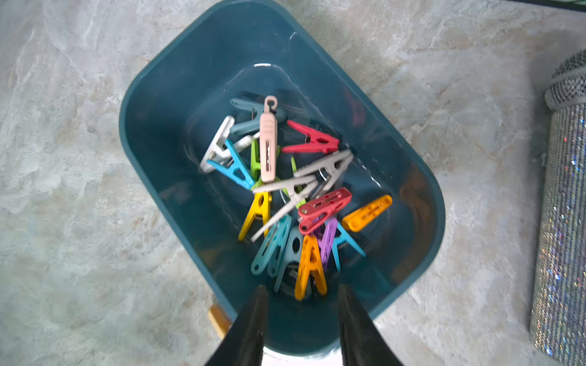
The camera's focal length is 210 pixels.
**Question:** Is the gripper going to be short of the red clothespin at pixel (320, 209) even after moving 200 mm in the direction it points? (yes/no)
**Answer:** no

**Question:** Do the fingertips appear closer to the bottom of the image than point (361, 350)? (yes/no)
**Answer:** no

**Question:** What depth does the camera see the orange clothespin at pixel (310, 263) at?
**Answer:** approximately 179 mm

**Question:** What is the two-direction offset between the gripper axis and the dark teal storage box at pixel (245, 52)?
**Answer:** left 54 mm; up 104 mm

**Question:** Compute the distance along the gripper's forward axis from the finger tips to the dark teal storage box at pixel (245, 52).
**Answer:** approximately 181 mm

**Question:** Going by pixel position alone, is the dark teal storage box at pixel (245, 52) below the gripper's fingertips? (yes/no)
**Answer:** no

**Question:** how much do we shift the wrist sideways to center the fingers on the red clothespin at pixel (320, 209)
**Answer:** right 20 mm

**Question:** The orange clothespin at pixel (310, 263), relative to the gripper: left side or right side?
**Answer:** right

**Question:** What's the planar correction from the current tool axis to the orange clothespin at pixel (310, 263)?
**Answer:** right 12 mm; down 52 mm

